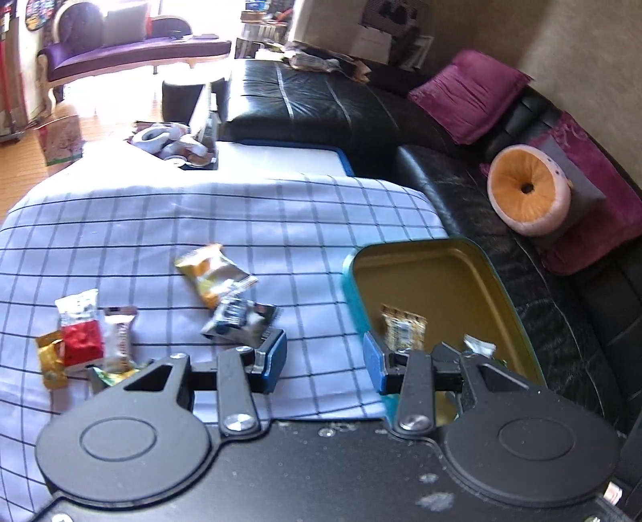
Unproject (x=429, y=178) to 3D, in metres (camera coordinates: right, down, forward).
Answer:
(0.362, -0.313, 1.032)

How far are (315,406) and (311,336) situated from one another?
0.07m

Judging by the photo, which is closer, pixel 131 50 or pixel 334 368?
pixel 334 368

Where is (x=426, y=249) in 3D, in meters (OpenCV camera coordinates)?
(0.117, -0.017, 0.355)

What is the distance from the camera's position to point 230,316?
0.23 meters

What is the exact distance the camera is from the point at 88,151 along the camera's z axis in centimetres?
55.0

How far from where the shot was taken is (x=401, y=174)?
3.740 feet

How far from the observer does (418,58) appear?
1.73m

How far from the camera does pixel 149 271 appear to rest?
0.837 feet

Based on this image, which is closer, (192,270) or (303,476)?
(303,476)

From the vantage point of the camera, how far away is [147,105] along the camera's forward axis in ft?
5.41

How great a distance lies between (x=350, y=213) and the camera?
14.87 inches

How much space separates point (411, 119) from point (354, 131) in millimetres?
417

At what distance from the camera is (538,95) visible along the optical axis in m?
1.13

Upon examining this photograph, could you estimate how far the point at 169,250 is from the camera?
0.27 m

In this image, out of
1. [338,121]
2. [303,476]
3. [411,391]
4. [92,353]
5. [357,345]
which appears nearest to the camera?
[303,476]

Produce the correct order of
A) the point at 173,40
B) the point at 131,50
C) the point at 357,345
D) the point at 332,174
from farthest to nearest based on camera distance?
the point at 173,40 > the point at 131,50 > the point at 332,174 > the point at 357,345

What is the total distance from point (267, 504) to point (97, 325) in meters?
0.26

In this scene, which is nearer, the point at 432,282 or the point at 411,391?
the point at 411,391

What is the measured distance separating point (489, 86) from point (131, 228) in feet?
5.64

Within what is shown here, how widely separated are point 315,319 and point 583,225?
110.0cm

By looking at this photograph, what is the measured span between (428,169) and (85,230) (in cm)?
108.1

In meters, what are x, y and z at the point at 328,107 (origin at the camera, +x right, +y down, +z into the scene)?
(-0.008, -0.660, 1.154)
